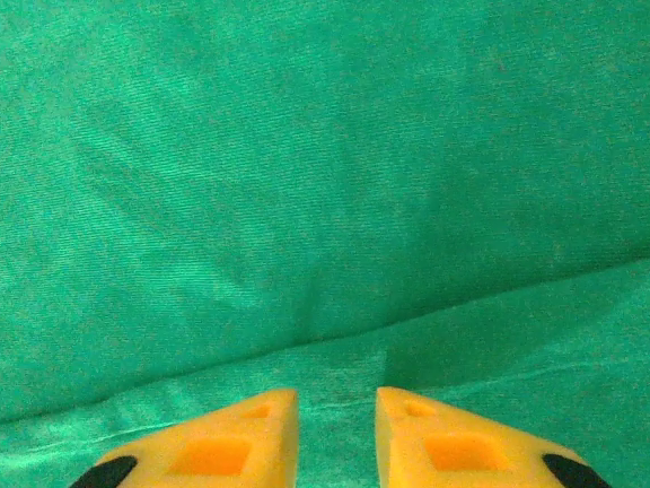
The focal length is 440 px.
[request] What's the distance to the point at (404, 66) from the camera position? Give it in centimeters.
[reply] 8.7 centimeters
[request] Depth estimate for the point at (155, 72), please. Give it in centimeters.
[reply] 10.5 centimeters
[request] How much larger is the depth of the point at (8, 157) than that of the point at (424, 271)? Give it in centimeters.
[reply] 3.2 centimeters
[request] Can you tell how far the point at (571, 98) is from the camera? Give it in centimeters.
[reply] 7.8 centimeters
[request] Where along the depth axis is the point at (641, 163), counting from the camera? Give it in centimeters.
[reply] 7.6 centimeters
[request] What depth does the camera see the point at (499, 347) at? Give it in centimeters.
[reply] 8.7 centimeters
